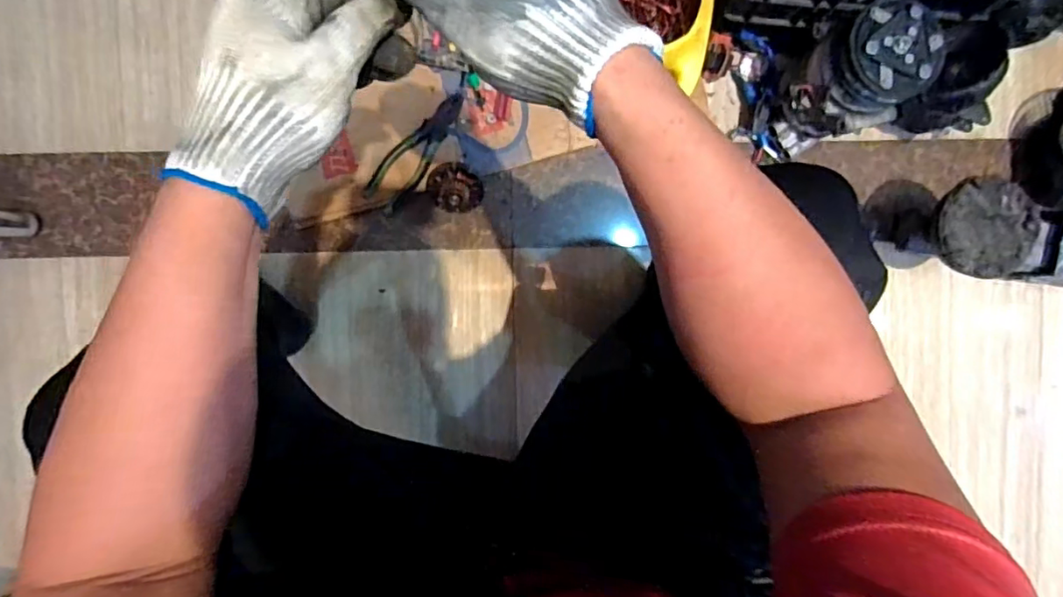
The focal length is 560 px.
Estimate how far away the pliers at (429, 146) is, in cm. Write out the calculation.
Opposite edges: (462, 104), (388, 204)
Physical size across the view ~ 17.6 cm
Size in pixels = sqrt((462 - 388)**2 + (204 - 104)**2) = 124 px
Depth = focal length * physical size / size in pixels = 560 * 17.6 / 124 = 79.5 cm
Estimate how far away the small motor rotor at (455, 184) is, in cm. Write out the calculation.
Opposite edges: (425, 187), (484, 187)
Physical size across the view ~ 8.2 cm
Size in pixels = 484 - 425 = 59 px
Depth = focal length * physical size / size in pixels = 560 * 8.2 / 59 = 77.8 cm
